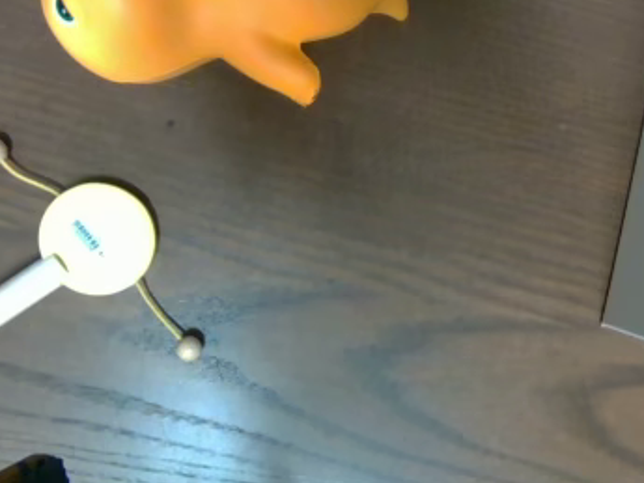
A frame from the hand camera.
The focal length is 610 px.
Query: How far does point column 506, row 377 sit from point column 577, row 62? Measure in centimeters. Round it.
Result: roughly 16 centimetres
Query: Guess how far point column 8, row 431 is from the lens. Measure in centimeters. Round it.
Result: roughly 29 centimetres
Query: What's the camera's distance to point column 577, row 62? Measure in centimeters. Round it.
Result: roughly 30 centimetres
